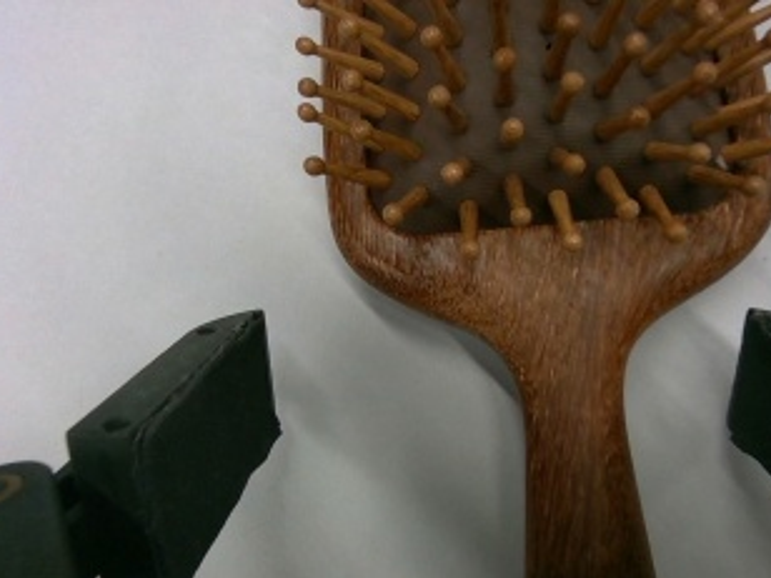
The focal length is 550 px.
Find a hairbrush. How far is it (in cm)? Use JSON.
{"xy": [554, 143], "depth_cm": 8.9}
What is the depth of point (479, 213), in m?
0.094
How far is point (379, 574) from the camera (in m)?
0.100
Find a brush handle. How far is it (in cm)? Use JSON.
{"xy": [587, 531], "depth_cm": 8.5}
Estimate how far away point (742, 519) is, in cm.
9.9
